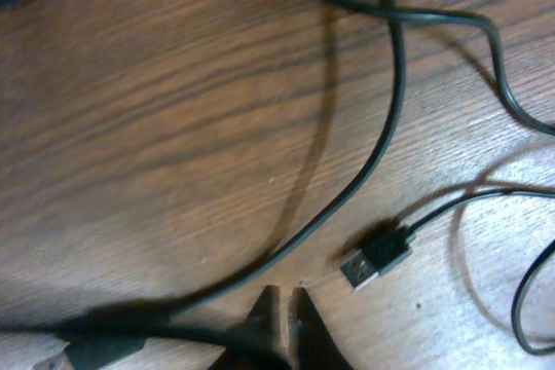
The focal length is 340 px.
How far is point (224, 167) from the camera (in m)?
0.127
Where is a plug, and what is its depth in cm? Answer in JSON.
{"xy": [386, 251], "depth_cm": 14.1}
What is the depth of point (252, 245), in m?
0.137
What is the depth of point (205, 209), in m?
0.130
